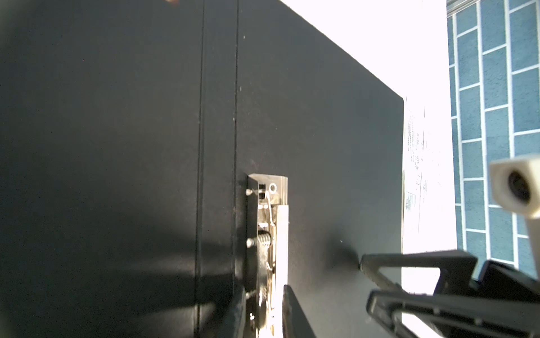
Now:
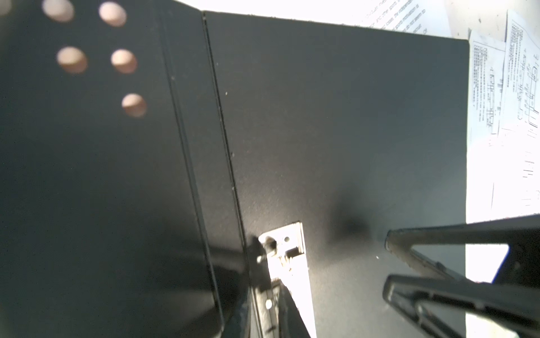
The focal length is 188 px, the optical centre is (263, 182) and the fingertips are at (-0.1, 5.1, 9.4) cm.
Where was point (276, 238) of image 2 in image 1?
[264, 183]
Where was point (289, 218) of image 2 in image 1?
[277, 169]
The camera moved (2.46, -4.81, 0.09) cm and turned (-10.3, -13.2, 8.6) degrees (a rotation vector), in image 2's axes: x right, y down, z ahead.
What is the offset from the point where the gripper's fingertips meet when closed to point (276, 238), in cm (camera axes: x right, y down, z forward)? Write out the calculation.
Match in image 1: (264, 183)
Lens distortion: small
With the camera's turn undone = (264, 183) rotated by (10.3, 13.2, -8.6) degrees = (306, 145)
Parallax in y = 145 - 238 = -93 px
Pixels from centre = 145 - 182 = -37 px
Depth = (focal length × move down - pixels from centre × move ahead) / parallax = (188 × (-4.81) - (-37) × 0.09) / (-93) = (-904.28 - (-3.33)) / (-93) = -900.95 / (-93) = 9.7 cm
Right of the camera ≈ 0.6 cm
Down from the camera ≈ 2.6 cm
Offset = (right, down, depth) - fingertips = (0.6, 2.6, 9.7) - (-0.1, 5.1, 9.4) = (0.7, -2.5, 0.3) cm
If I closed now, would that point be between the fingertips? no
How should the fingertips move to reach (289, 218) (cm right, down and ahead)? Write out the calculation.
Match in image 1: (277, 169)
Lens distortion: small
With the camera's turn undone = (277, 169) rotated by (10.3, 13.2, -8.6) degrees = (318, 127)
Parallax in y = 127 - 218 = -91 px
Pixels from centre = 127 - 182 = -55 px
Depth = (focal length × move down - pixels from centre × move ahead) / parallax = (188 × (-4.81) - (-55) × 0.09) / (-91) = (-904.28 - (-4.95)) / (-91) = -899.33 / (-91) = 9.9 cm
Right of the camera ≈ 1.4 cm
Down from the camera ≈ 1.7 cm
Offset = (right, down, depth) - fingertips = (1.4, 1.7, 9.9) - (-0.1, 5.1, 9.4) = (1.5, -3.4, 0.5) cm
If I closed now, would that point be between the fingertips? no
